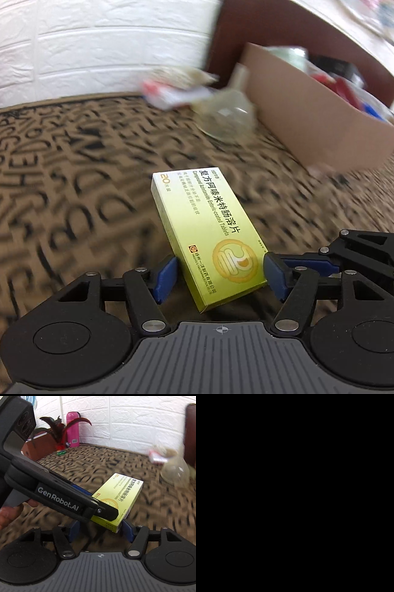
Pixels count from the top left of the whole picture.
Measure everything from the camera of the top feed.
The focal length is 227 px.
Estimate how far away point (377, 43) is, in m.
0.47
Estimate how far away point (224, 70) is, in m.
0.39
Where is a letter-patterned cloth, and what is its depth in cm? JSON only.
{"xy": [59, 181], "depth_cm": 17.8}
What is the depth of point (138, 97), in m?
0.33
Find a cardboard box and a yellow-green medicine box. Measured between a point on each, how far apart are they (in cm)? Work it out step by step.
Cardboard box: at (316, 120), depth ≈ 27.1 cm
Yellow-green medicine box: at (211, 224), depth ≈ 15.7 cm
Offset across the image ≈ 18.7 cm
Depth offset = 27.1 - 15.7 = 11.4 cm
Straight-line distance = sqrt(offset across the image^2 + depth offset^2) = sqrt(18.7^2 + 11.4^2) = 21.9 cm
